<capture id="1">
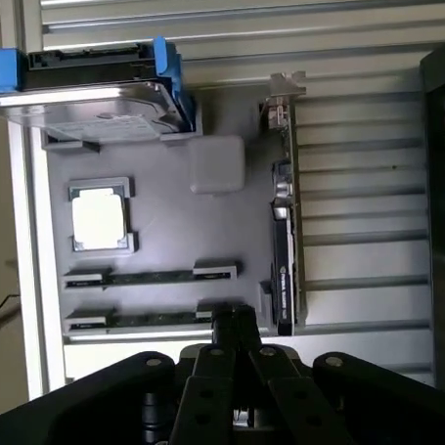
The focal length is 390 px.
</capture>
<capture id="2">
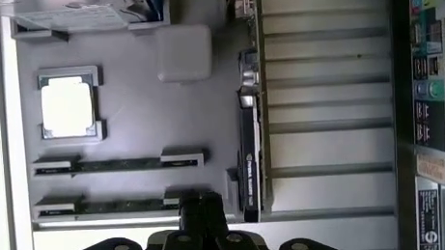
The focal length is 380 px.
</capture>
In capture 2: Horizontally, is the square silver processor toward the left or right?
left
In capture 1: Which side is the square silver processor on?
left
